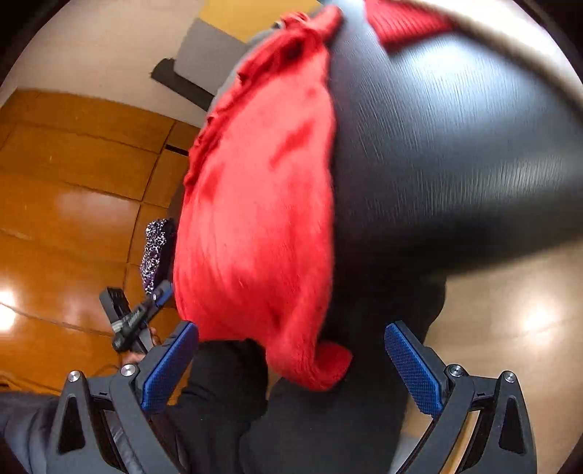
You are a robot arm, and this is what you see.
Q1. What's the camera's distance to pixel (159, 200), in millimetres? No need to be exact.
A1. 1153

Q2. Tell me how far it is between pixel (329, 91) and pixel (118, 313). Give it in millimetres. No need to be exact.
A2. 467

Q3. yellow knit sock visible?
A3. no

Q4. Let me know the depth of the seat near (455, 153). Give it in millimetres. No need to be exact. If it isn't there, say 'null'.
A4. 75

